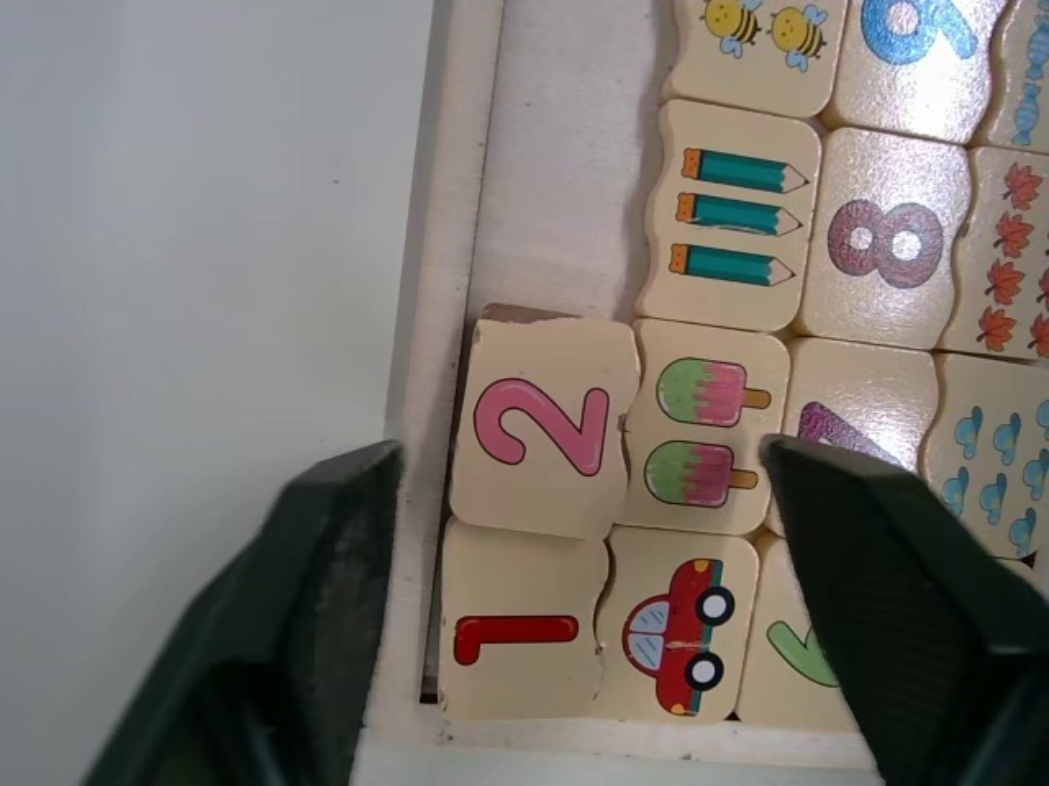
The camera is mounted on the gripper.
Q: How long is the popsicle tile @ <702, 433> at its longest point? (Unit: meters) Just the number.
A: 0.035
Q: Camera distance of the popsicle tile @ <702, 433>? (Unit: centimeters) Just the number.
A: 11.0
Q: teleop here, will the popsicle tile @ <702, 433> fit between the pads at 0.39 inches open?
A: no
